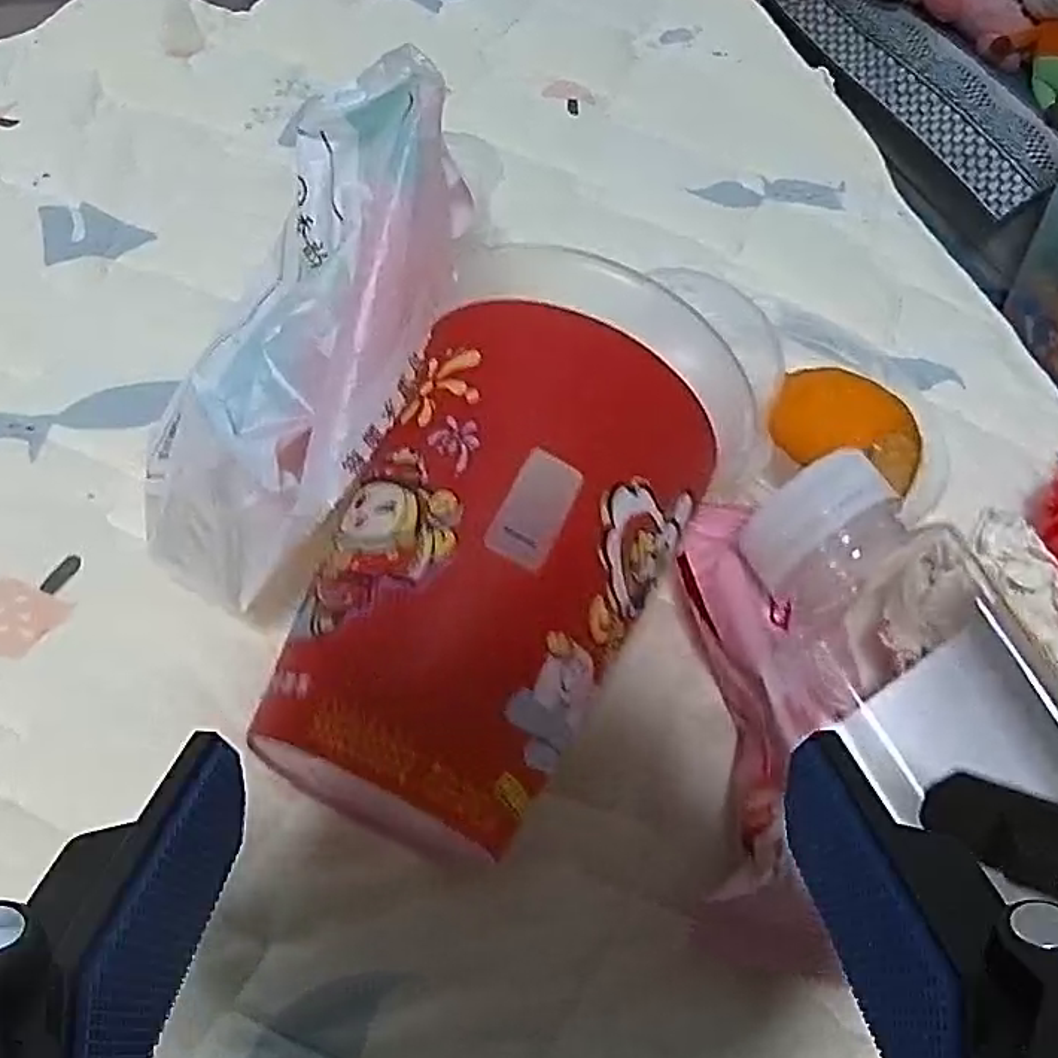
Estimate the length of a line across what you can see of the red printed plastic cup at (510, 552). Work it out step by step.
True size: about 6.1 cm
Edges: (361, 473), (635, 618)
Size in the image = sqrt((635 - 361)^2 + (618 - 473)^2) = 310 px
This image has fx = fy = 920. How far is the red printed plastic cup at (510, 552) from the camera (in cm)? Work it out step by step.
Depth = focal length * true size / size in the image = 920 * 6.1 / 310 = 18.1 cm
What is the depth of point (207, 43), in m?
0.396
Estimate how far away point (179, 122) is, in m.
0.350
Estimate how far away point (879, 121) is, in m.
1.075
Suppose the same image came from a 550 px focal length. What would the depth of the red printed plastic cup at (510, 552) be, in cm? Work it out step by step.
Depth = focal length * true size / size in the image = 550 * 6.1 / 310 = 10.8 cm
